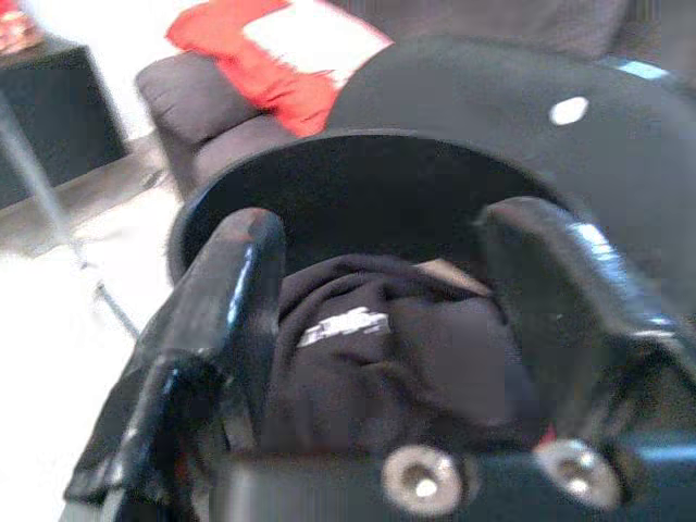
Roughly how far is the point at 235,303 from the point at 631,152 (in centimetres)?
41.2

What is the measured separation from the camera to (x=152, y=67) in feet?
3.591

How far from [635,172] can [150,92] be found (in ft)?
3.483

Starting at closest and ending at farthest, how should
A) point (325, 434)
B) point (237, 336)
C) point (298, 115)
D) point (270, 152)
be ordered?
point (237, 336), point (325, 434), point (270, 152), point (298, 115)

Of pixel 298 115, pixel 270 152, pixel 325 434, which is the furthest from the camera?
pixel 298 115

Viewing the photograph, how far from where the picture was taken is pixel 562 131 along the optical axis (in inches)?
16.07

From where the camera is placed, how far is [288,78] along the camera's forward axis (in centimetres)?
104.1

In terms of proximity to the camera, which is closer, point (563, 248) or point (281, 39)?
point (563, 248)

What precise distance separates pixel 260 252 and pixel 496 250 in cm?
5.0

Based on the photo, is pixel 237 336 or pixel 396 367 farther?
pixel 396 367

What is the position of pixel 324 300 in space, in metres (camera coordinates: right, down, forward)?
(-0.013, 0.023, 0.222)

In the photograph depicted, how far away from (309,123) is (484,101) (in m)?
0.627

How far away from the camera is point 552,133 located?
0.413 meters

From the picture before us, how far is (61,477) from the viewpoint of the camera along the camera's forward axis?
91.9cm

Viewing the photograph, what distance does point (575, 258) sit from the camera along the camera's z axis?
0.225ft

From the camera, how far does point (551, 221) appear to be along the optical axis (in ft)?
0.255

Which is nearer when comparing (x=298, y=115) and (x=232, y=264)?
(x=232, y=264)

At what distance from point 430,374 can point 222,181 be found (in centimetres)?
25.4

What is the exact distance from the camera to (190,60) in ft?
3.570

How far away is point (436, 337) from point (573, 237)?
0.121 meters

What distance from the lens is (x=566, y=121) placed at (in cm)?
40.7

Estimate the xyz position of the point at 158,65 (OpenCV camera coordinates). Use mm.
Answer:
(-479, -475, 1094)

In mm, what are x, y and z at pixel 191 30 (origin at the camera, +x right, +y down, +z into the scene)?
(-405, -577, 1123)
